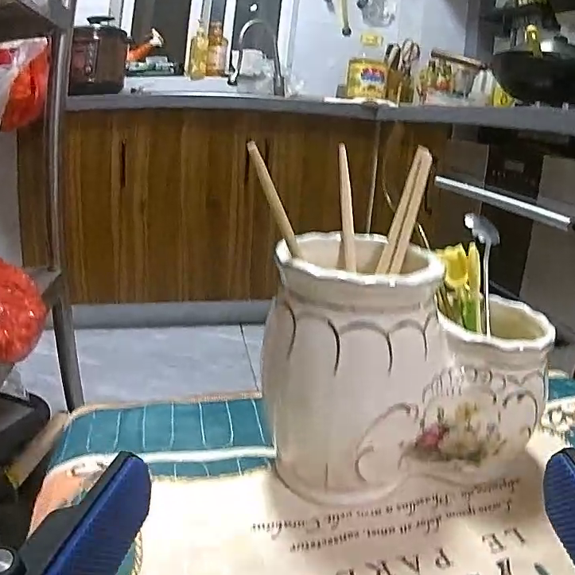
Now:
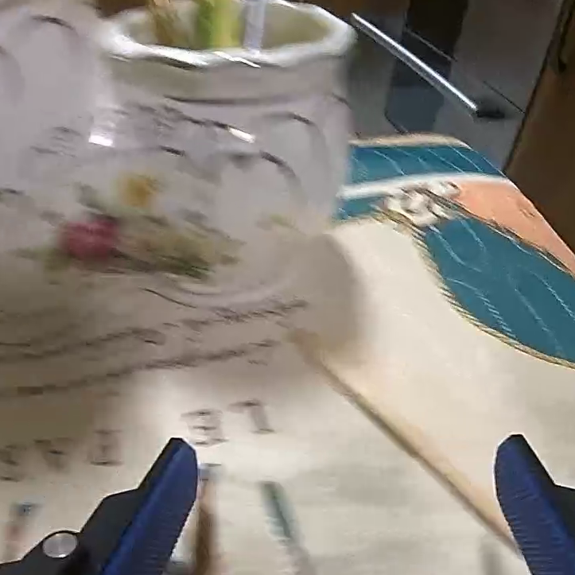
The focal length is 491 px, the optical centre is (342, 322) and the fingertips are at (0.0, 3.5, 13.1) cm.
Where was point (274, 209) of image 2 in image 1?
[526, 422]
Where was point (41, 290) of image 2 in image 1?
[391, 470]
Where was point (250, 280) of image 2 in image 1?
[500, 464]
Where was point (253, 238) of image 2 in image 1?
[511, 439]
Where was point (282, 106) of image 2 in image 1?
[535, 368]
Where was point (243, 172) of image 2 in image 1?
[518, 403]
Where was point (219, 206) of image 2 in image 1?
[503, 421]
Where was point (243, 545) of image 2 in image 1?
out of view
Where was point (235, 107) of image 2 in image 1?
[517, 369]
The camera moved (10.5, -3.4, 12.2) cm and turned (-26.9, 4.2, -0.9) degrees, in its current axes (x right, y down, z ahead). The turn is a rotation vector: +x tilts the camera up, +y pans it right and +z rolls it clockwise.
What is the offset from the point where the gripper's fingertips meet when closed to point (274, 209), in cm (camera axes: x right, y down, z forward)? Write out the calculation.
In image 1: (526, 422)
Lens distortion: too large to triangulate
Depth ≈ 14.3 cm
Right of the camera = (x - centre x) · depth / focal length = (274 - 342) · 14.3 / 491 = -2.0 cm
Down from the camera = (y - centre y) · depth / focal length = (209 - 322) · 14.3 / 491 = -3.3 cm
From the fingertips = (right, down, depth) - fingertips = (-2.0, -3.3, 14.3) - (0.0, 3.5, 13.1) = (-2.0, -6.8, 1.2) cm
Between the fingers? no
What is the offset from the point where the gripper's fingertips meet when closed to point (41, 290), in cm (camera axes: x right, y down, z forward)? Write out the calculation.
In image 1: (391, 470)
Lens distortion: too large to triangulate
Depth ≈ 13.8 cm
Right of the camera ≈ -9.8 cm
Down from the camera ≈ -1.1 cm
From the fingertips = (right, down, depth) - fingertips = (-9.8, -1.1, 13.8) - (0.0, 3.5, 13.1) = (-9.8, -4.6, 0.7) cm
Between the fingers? no
